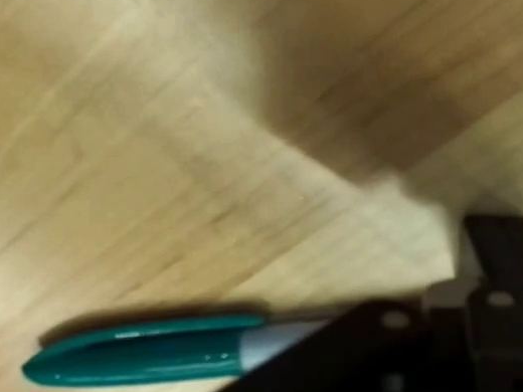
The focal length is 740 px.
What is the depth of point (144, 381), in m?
0.175
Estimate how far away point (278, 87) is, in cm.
15.0
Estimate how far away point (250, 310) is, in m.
0.176
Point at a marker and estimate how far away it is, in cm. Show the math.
Pixel: (200, 348)
Opposite edges: (171, 320), (176, 380)
Size in pixels = √((176 - 171)² + (380 - 320)²) = 60 px
Real size ≈ 1.4 cm
Distance from the camera = focal length × real size / size in pixels = 740 × 1.4 / 60 = 17.3 cm
